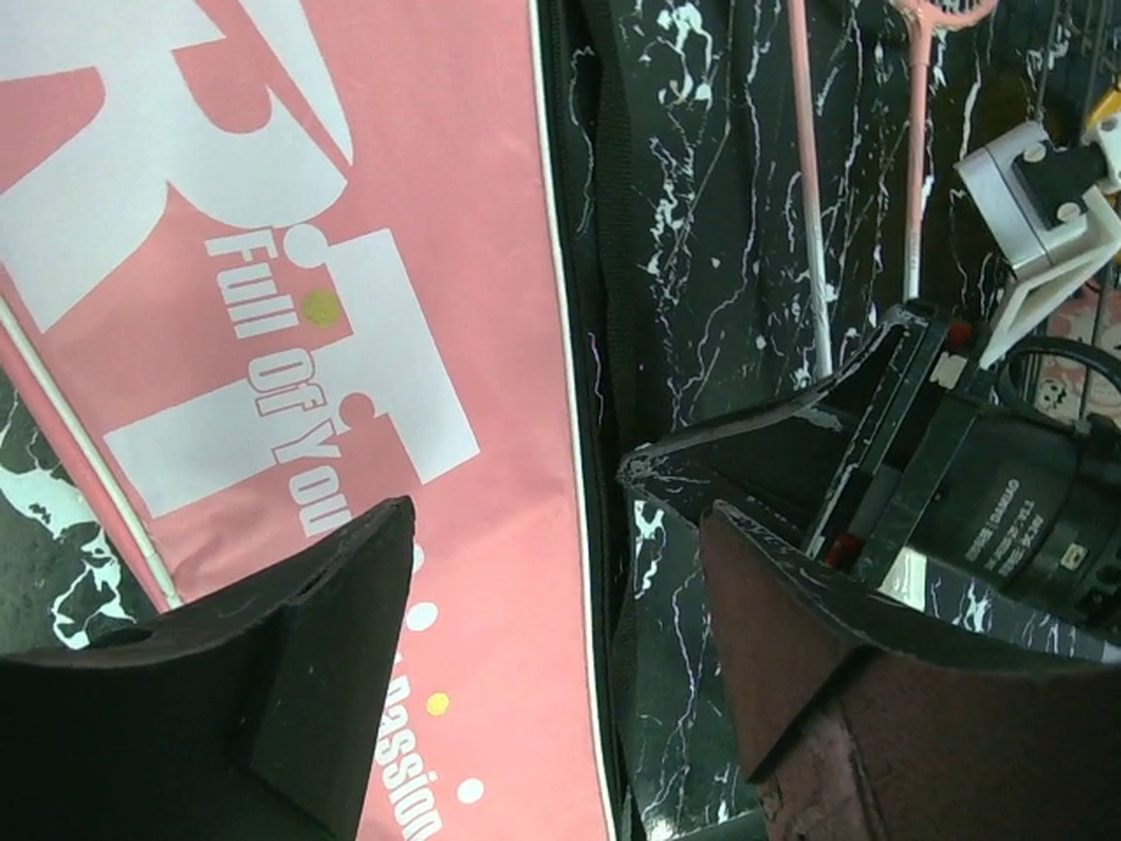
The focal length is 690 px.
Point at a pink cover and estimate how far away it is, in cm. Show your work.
Position in the image: (277, 279)
Edges: (54, 443), (565, 398)
Size in pixels = sqrt((565 - 54)**2 + (443 - 398)**2) = 513 px
Real size ~ 16.0 cm
Distance from the camera = focal length * real size / size in pixels = 690 * 16.0 / 513 = 21.5 cm
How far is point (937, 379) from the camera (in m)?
0.194
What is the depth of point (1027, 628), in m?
0.535
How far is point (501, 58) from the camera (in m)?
0.236
